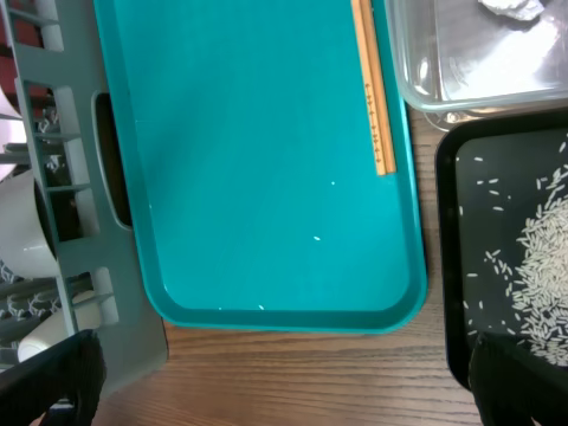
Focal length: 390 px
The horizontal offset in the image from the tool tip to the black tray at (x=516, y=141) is 15.8 cm to the right.
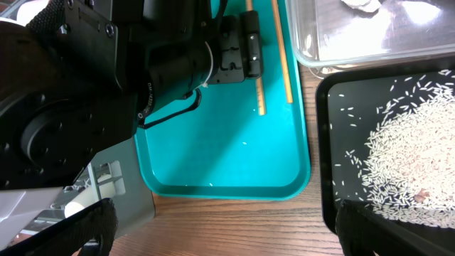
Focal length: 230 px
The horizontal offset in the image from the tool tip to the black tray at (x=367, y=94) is 16.2 cm to the right.
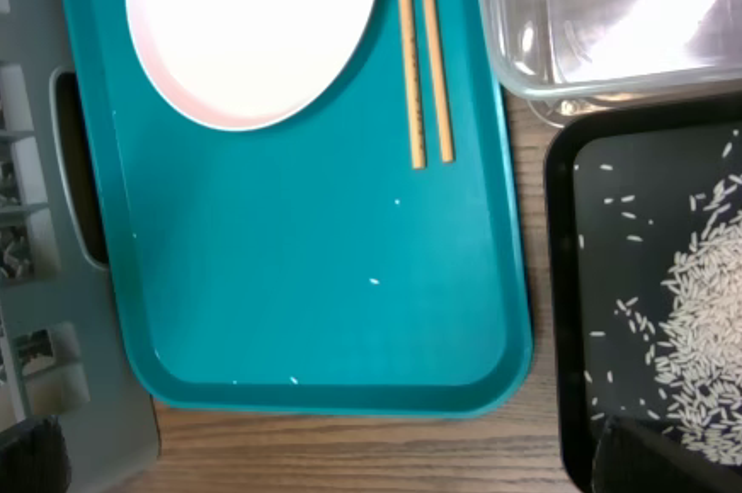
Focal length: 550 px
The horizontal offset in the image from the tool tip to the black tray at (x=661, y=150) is 15.9 cm to the right.
